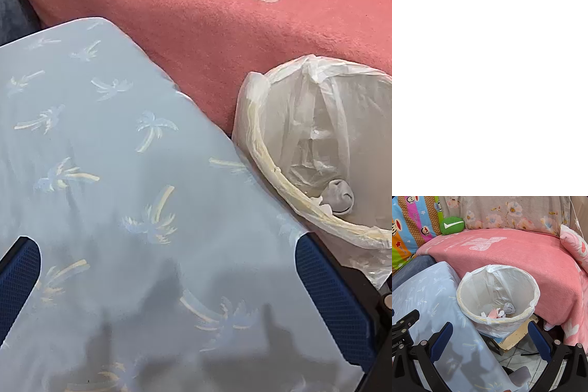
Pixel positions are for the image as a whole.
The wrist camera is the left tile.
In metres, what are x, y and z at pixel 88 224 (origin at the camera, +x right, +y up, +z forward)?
(-0.083, -0.024, 0.238)

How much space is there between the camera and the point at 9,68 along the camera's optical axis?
0.353 m

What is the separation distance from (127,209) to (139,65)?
198 millimetres

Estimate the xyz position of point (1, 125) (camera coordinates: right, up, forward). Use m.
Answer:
(-0.212, 0.072, 0.296)

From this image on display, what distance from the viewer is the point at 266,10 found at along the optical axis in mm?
366

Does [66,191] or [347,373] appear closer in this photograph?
[347,373]

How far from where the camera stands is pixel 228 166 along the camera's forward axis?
0.271m

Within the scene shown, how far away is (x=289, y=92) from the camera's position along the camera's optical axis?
0.362 metres

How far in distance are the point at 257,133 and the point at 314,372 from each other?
7.79 inches

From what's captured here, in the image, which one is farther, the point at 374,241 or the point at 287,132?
the point at 287,132

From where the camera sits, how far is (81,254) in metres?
0.224

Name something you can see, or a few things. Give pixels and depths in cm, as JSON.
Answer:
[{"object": "blue pillow", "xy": [5, 170], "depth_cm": 26.3}, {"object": "grey scrap", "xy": [341, 196], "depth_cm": 43.0}]

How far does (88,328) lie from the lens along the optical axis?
0.195 metres

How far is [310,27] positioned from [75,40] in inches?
12.80

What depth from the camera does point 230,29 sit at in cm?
39.5

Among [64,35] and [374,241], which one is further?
[64,35]

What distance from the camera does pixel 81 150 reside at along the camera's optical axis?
0.279m

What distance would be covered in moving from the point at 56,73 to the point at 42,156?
0.443 ft
